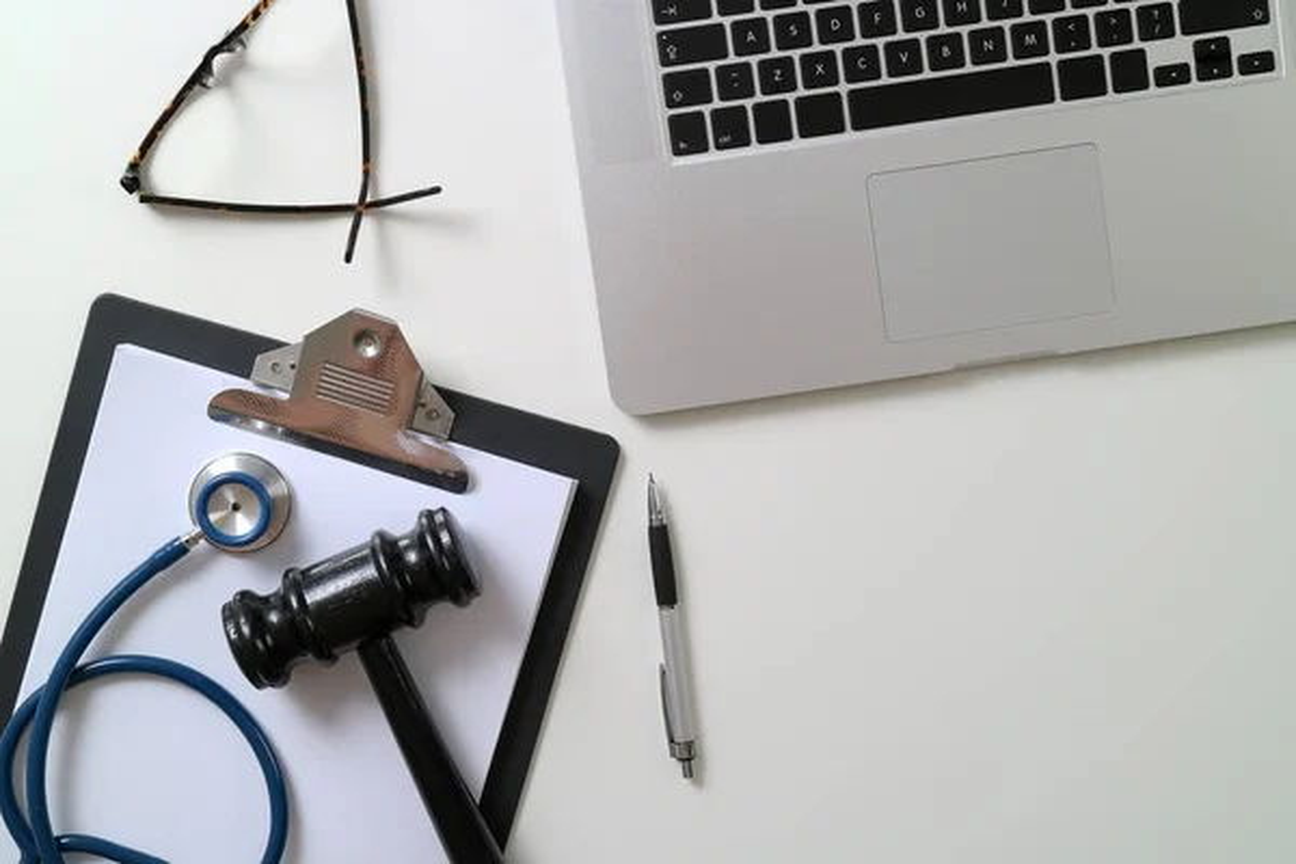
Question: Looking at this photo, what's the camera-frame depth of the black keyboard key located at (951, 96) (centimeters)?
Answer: The depth is 67.1 cm.

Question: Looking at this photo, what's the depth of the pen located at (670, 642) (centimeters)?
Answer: The depth is 68.6 cm.

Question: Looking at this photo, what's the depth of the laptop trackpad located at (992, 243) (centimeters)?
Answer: The depth is 67.7 cm.

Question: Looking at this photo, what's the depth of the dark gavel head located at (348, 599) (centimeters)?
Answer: The depth is 64.4 cm.

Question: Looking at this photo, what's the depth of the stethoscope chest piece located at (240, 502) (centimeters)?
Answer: The depth is 67.7 cm.

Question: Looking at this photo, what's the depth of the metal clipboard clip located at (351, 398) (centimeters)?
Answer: The depth is 67.9 cm.

